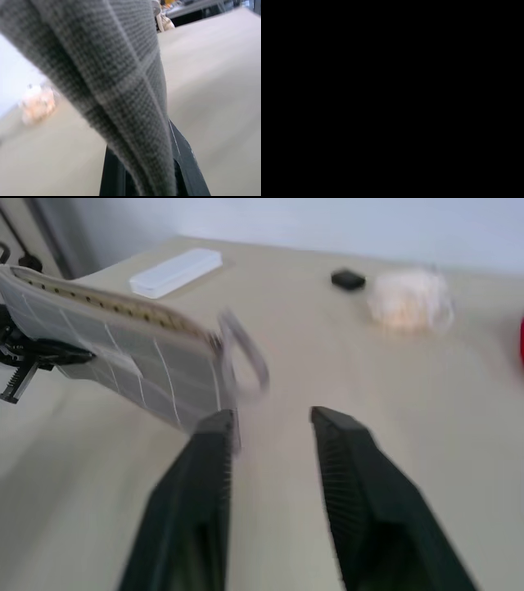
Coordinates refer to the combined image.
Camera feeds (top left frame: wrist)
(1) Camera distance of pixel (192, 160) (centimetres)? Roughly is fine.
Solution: 6
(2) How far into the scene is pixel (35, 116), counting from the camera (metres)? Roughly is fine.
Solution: 0.41
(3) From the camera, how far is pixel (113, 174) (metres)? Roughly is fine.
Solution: 0.06
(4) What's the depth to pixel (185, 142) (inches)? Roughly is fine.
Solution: 3
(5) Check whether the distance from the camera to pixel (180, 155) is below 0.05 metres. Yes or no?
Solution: No.
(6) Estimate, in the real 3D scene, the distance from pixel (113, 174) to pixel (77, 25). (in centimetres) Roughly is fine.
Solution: 5
